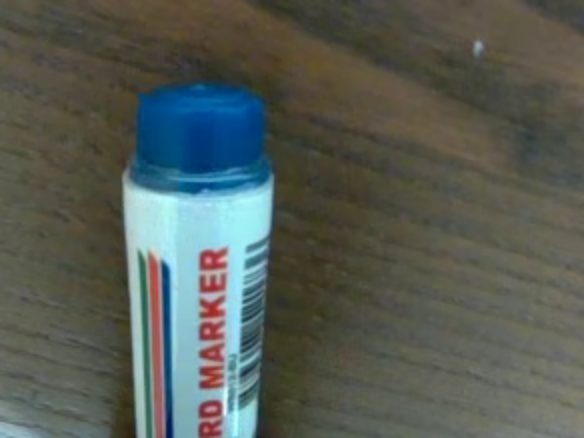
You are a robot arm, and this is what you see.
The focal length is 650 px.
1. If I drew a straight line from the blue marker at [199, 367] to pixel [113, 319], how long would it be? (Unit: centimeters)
Best guess: 2.0 cm.
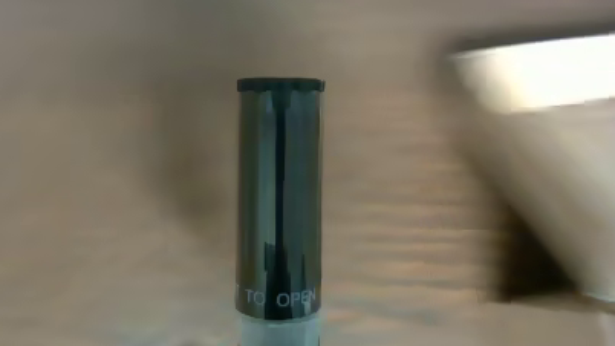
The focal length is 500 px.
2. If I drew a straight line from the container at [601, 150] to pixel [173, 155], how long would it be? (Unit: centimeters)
Best guess: 26.0 cm.
